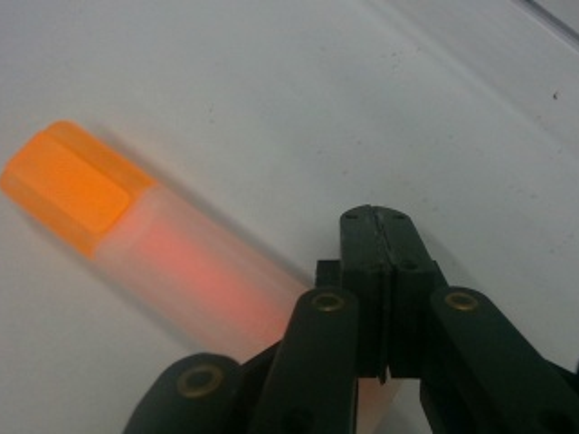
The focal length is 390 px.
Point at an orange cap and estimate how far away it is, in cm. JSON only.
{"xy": [67, 178], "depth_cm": 10.0}
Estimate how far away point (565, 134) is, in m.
0.12
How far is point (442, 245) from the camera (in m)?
0.11
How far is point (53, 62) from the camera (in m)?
0.13
